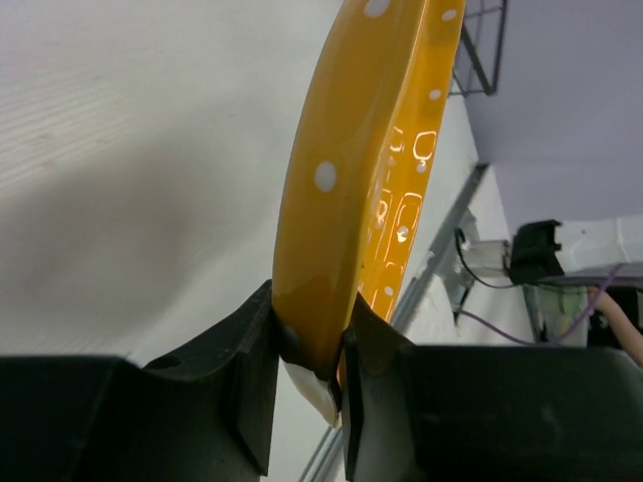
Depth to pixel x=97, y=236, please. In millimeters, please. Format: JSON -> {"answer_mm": 240}
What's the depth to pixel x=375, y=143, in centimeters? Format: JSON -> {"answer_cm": 8.3}
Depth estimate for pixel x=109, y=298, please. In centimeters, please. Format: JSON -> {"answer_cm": 24.3}
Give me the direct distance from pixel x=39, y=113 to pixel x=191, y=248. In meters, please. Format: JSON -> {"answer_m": 0.122}
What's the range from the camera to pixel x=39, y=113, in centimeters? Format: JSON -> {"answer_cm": 21.7}
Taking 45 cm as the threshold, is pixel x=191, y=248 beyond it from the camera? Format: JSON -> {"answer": false}
